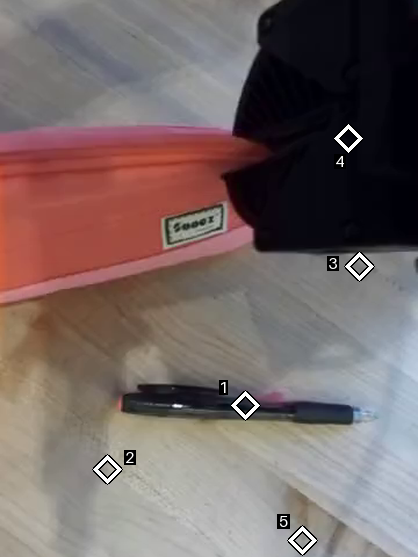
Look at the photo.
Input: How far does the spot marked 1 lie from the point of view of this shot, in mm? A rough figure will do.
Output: 233 millimetres
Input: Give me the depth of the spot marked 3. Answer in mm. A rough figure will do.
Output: 273 millimetres
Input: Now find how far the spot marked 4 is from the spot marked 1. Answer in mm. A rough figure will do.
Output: 166 millimetres
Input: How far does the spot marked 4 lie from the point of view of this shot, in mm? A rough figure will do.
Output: 105 millimetres
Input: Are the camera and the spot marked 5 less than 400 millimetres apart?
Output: Yes
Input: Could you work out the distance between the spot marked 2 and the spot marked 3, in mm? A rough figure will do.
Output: 190 millimetres
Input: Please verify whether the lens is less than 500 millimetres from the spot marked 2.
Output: Yes
